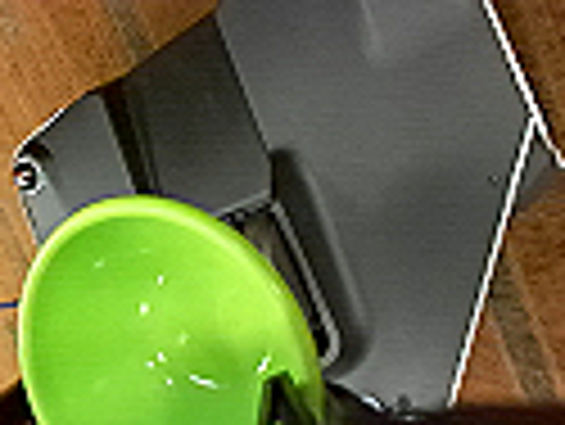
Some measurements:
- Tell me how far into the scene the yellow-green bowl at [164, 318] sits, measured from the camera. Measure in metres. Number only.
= 0.155
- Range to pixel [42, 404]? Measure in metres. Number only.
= 0.132
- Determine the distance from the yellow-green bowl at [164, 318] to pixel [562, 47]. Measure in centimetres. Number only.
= 63.5
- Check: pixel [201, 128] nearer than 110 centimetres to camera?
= Yes.
